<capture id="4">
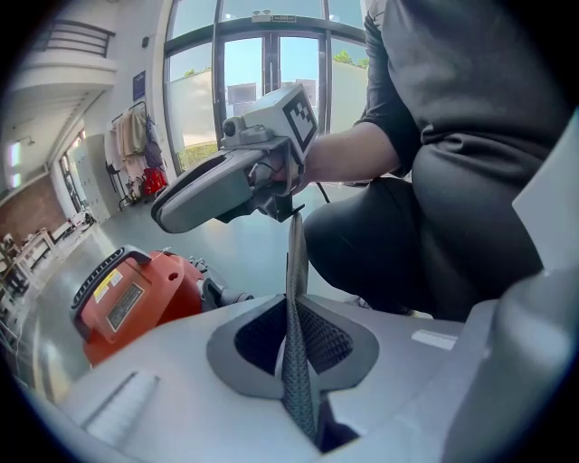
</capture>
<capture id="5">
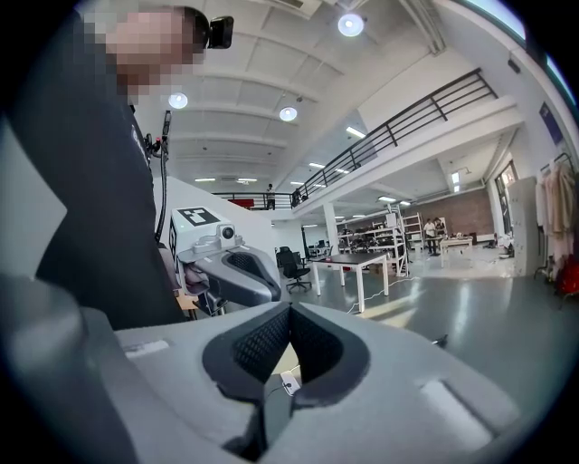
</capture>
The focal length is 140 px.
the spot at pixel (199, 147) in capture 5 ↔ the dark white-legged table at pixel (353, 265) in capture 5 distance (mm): 6934
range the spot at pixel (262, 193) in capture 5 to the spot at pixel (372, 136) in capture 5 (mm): 4452
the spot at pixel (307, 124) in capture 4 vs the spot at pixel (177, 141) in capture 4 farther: spot at pixel (177, 141) in capture 4
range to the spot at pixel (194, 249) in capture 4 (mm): 809
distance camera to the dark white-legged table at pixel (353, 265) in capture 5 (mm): 1683
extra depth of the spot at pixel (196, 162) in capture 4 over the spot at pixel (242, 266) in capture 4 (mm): 1130
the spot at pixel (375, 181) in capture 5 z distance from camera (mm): 2784
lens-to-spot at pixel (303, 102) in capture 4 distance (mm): 118
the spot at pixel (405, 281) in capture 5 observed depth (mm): 2121
